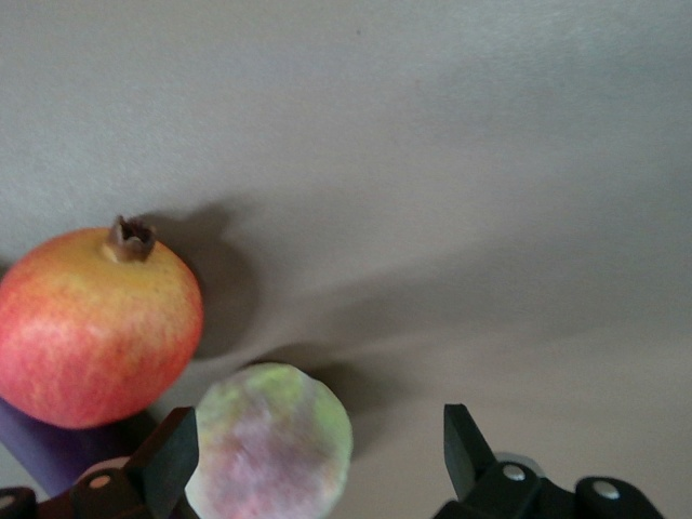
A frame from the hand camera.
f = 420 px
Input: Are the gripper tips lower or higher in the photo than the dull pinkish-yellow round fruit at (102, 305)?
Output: The gripper tips are lower in the photo.
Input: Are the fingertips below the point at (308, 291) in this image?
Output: Yes.
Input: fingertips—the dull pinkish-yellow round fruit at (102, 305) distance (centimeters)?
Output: My estimate: 8.9 centimeters.
